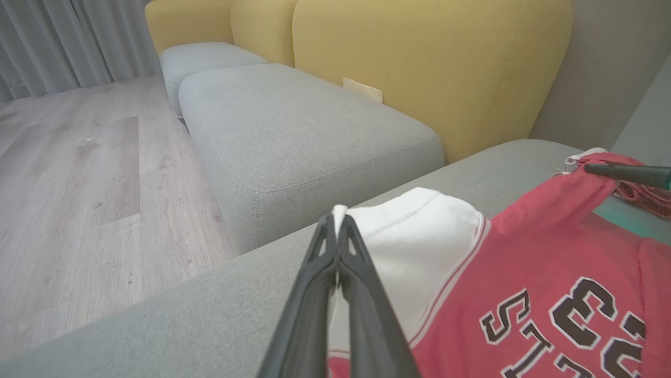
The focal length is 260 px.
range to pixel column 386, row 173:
58.6 centimetres
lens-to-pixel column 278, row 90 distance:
87.0 centimetres
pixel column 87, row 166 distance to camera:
121.4 centimetres
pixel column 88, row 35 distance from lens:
235.4 centimetres
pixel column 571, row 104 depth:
70.0 centimetres
